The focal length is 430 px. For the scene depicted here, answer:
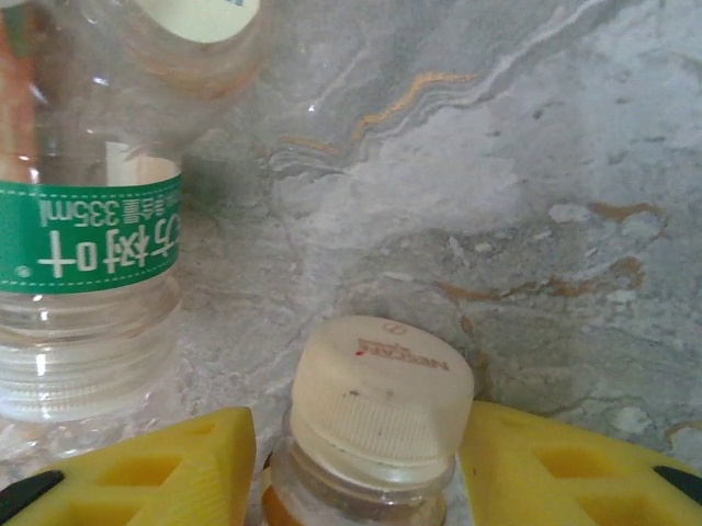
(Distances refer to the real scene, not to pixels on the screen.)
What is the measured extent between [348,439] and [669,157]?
6.8 centimetres

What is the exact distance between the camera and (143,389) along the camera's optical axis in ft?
0.299

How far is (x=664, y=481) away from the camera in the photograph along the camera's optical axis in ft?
0.193

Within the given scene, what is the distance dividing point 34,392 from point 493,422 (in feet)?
0.280

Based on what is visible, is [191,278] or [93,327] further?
[191,278]

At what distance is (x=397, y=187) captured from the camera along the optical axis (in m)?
0.086

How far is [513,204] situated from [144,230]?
0.222ft

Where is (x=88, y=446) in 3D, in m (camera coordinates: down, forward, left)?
(0.070, 0.162, 0.101)

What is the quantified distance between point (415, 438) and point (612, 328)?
41 mm

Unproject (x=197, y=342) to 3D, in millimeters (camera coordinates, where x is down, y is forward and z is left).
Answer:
(23, 122, 44)

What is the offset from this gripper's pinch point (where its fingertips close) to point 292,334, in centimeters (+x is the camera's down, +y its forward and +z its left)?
(-1.8, 1.4, 1.6)

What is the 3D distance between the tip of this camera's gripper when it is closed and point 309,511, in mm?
22

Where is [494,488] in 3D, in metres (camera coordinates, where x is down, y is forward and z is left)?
(0.039, 0.073, -0.024)

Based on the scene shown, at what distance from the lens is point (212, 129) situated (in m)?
0.101

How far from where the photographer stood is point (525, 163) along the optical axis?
2.97 inches

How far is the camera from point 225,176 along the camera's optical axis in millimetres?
103

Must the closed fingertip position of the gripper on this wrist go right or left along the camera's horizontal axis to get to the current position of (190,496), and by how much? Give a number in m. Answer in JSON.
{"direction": "left", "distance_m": 0.024}

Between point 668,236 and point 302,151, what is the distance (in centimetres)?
7.0

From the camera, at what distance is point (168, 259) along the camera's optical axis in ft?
0.286

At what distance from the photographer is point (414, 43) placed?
0.078 meters

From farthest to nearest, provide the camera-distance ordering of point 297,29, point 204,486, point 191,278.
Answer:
point 191,278
point 297,29
point 204,486

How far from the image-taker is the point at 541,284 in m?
0.080

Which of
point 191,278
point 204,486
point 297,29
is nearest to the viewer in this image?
point 204,486

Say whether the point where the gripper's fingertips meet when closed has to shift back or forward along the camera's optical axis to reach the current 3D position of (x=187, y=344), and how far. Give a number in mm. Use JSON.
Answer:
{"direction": "forward", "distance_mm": 31}

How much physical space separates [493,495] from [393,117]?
7.1 cm

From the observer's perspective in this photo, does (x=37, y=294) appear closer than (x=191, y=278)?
Yes
